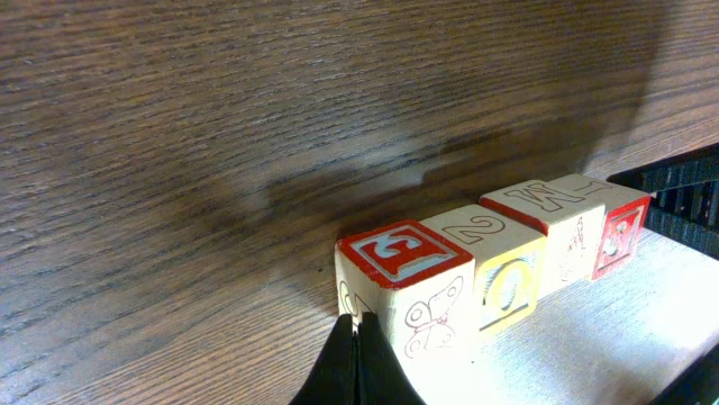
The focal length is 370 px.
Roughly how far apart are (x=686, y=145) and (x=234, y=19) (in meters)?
0.25

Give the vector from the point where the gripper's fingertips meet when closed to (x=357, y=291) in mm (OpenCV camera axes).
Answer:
(0, -9, 7)

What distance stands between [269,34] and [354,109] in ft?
0.10

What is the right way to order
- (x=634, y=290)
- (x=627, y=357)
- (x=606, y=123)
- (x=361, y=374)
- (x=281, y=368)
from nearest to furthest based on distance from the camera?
(x=361, y=374), (x=281, y=368), (x=606, y=123), (x=634, y=290), (x=627, y=357)

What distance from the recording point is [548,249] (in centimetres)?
11.5

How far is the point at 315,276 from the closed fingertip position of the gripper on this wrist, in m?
0.02

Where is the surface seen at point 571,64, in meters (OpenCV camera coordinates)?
(0.081, -0.053, 0.139)

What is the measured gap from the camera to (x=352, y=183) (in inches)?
4.26

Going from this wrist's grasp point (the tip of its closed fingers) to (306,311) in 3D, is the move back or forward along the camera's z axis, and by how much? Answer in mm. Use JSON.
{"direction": "forward", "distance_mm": 20}

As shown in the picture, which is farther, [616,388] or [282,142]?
[616,388]

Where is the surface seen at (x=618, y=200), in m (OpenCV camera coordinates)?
(0.095, -0.001, 0.133)

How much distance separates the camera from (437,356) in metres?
0.10

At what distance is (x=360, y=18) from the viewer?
0.09 metres

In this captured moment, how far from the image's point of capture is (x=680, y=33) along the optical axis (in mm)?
168

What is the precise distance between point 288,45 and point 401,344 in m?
0.08

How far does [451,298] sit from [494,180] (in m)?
0.06

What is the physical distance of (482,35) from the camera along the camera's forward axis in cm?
11.4

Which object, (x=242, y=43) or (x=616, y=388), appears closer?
(x=242, y=43)

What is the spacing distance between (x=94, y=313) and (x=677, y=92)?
10.25 inches

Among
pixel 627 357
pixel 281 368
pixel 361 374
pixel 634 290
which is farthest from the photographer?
pixel 627 357

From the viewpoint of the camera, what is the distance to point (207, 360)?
4.08 inches

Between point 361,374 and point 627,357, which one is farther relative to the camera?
point 627,357

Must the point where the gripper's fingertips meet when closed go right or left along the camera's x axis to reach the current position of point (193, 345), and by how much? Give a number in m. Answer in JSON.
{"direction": "left", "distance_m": 0.045}

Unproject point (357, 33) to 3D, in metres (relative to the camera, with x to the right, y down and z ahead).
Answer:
(-0.001, -0.044, 0.094)

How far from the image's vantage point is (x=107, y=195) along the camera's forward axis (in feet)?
0.26

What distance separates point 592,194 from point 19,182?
0.556 feet

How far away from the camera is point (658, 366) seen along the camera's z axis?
1.086 ft
